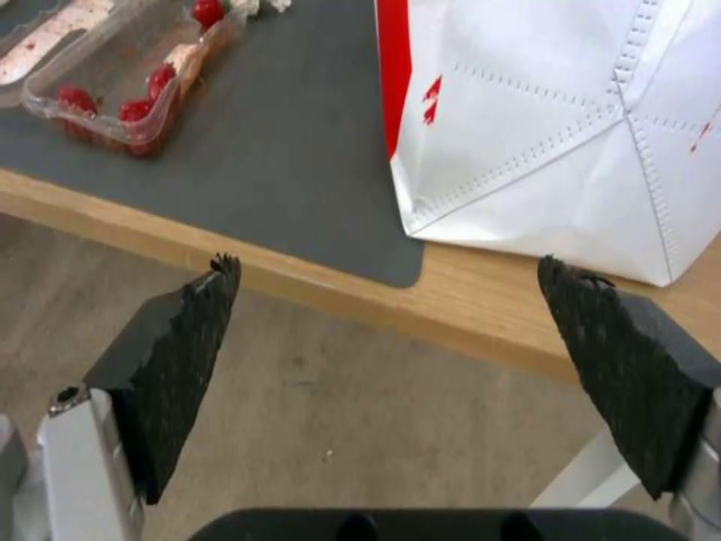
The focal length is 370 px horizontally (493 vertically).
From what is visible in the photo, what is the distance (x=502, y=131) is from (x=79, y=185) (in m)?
0.304

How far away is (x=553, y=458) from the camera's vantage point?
1.038m

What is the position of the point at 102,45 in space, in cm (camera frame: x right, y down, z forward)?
(-24.0, -15.6, 33.4)

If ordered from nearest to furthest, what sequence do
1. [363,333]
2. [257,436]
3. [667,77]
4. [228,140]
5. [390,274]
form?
[667,77] → [390,274] → [228,140] → [257,436] → [363,333]

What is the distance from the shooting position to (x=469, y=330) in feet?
0.792

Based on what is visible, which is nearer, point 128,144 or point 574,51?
point 574,51

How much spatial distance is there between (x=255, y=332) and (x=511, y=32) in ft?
3.412

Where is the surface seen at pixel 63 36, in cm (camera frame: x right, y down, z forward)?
(-27.9, -16.4, 33.9)

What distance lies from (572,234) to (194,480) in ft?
3.195

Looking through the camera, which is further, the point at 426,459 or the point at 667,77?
the point at 426,459

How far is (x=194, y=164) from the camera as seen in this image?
0.297m

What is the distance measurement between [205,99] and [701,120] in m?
0.365

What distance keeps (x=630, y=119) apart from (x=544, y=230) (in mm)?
66

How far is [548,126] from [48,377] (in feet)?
4.193

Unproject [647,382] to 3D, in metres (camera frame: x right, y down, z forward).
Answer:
(0.066, 0.020, 0.084)

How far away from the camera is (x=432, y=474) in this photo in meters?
0.985

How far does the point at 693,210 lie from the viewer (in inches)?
8.70

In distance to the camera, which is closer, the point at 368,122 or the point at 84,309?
the point at 368,122

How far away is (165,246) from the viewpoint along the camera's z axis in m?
0.267

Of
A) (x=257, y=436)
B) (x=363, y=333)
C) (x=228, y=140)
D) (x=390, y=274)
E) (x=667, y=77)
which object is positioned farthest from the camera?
(x=363, y=333)

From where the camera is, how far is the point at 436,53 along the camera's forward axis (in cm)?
20.9

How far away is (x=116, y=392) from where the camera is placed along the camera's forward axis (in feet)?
0.236

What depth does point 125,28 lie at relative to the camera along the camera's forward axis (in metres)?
0.350
